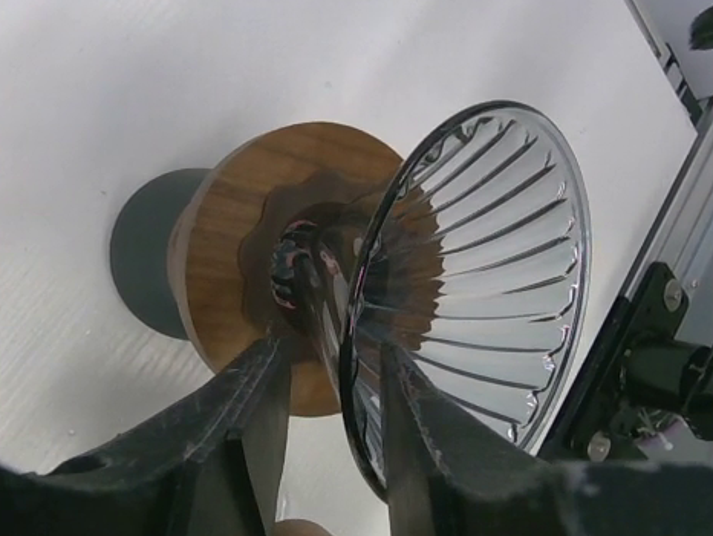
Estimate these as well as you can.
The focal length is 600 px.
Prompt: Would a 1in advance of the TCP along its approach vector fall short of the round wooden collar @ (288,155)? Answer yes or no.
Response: Yes.

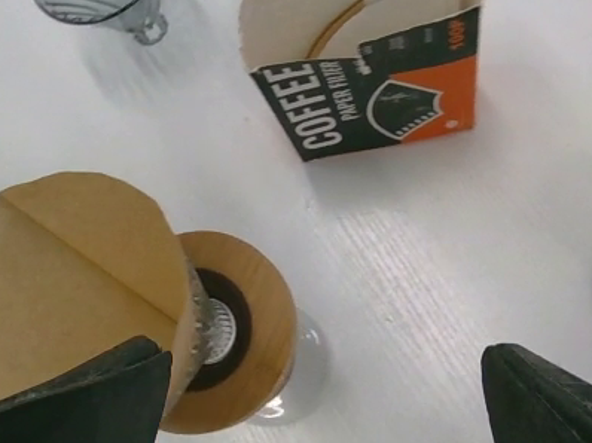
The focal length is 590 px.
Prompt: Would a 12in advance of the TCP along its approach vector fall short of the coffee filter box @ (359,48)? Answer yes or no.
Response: No.

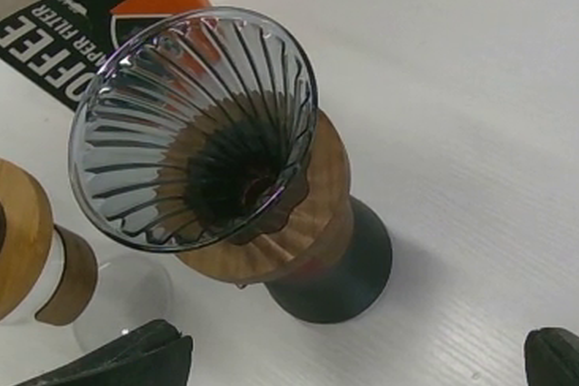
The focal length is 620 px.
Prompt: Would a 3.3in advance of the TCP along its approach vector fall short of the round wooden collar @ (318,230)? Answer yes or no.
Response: Yes.

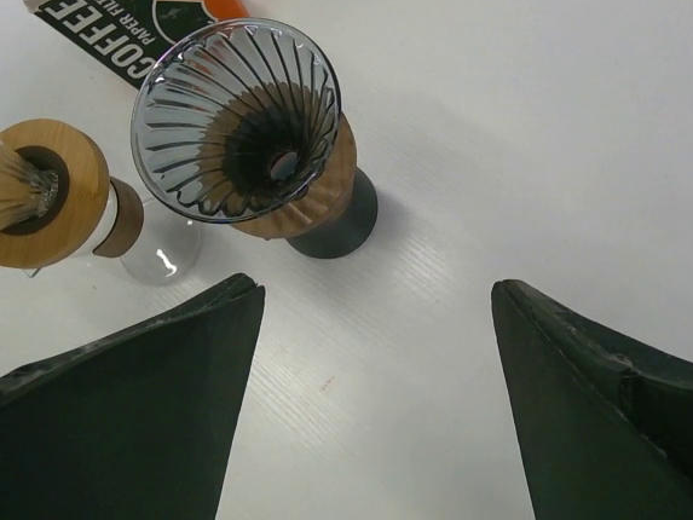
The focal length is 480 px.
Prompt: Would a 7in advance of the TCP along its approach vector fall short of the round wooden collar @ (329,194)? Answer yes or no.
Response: No.

